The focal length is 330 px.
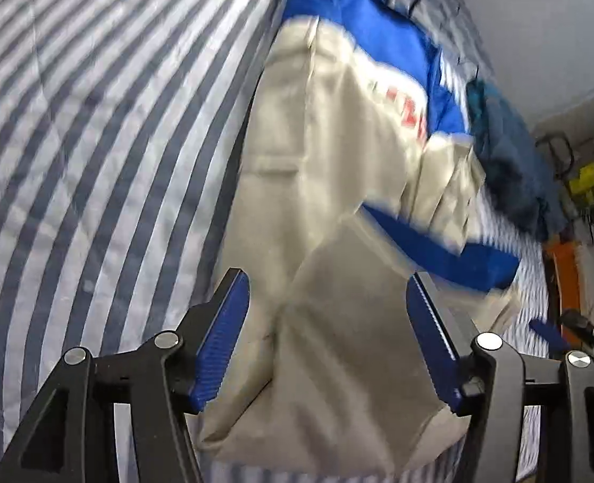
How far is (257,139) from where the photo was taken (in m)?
0.196

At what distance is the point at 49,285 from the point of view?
0.460 feet

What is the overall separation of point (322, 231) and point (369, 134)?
0.086m

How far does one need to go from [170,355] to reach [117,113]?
0.178m

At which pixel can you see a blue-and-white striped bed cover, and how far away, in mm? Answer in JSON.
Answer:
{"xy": [59, 123], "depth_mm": 156}

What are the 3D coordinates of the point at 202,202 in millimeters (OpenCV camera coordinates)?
(-62, -24, 207)

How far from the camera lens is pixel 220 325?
0.287 ft

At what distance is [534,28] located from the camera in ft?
3.778

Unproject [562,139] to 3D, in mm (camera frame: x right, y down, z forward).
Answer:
(1765, -619, 1577)

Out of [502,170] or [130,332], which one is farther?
[502,170]

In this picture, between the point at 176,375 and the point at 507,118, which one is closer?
the point at 176,375

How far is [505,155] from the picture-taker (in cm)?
41.1

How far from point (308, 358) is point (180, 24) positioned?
0.268 metres

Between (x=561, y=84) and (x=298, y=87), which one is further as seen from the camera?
(x=561, y=84)

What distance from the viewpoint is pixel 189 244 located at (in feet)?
0.642

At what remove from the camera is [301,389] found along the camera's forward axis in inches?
6.65

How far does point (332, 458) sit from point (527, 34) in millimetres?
2047

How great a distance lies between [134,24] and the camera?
19.3 cm
